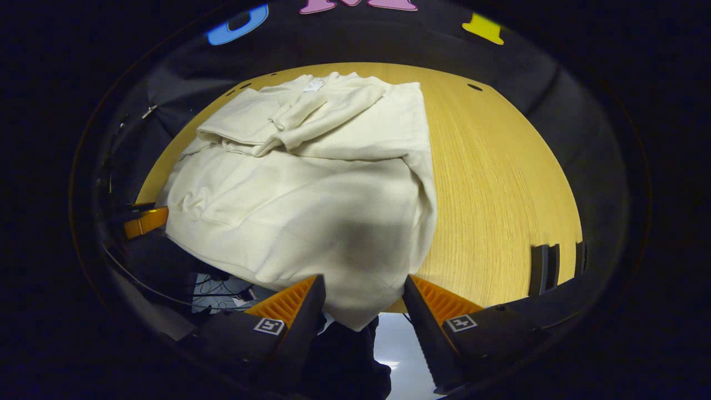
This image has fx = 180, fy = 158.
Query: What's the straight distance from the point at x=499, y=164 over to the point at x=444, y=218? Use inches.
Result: 6.1
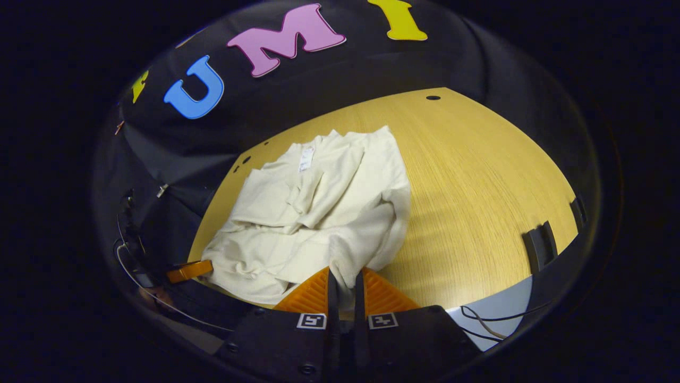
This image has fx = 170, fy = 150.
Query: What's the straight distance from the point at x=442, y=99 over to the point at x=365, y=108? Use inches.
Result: 12.0
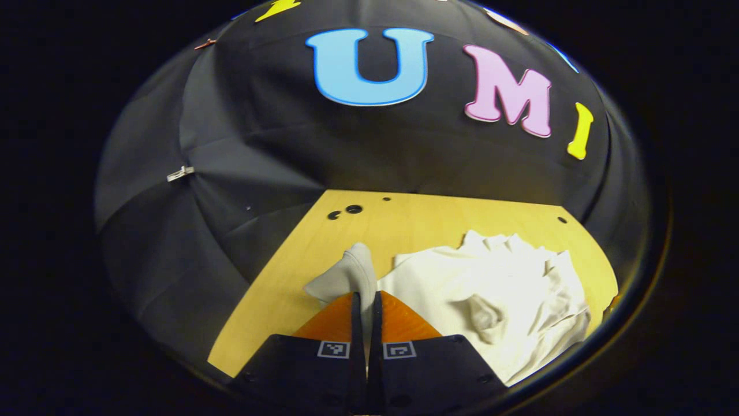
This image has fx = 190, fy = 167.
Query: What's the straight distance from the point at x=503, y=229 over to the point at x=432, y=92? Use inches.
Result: 18.3
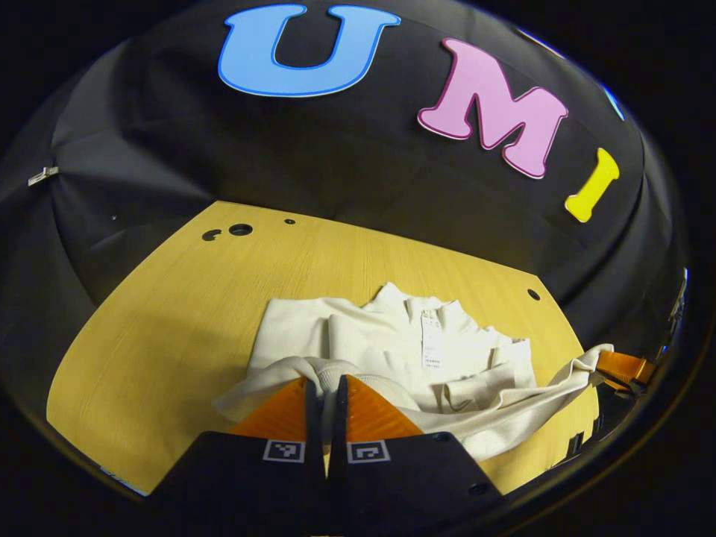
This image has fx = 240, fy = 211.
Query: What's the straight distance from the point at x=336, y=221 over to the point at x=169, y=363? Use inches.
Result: 20.7
